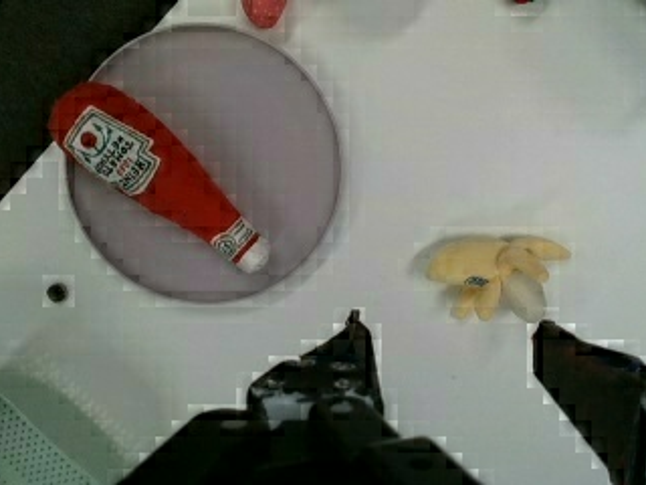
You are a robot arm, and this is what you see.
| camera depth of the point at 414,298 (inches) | 22.9 |
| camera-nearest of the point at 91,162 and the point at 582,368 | point at 582,368 |
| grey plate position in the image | 301,122 |
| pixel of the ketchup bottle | 154,176 |
